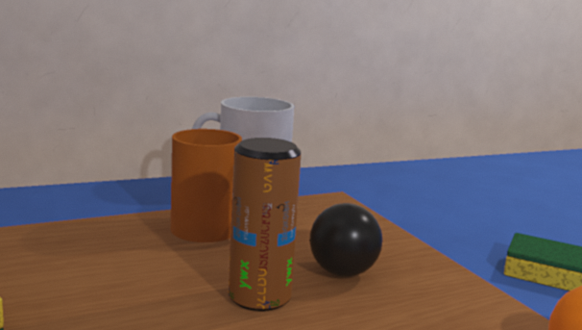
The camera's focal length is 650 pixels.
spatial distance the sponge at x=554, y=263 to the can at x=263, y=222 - 28.4 cm
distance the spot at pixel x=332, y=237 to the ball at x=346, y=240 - 1.2 cm
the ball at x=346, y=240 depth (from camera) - 56.6 cm
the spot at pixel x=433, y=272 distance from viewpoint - 62.2 cm
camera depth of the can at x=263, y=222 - 50.4 cm
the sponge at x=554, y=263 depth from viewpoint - 60.2 cm
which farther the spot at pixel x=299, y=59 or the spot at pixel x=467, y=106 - The spot at pixel x=467, y=106
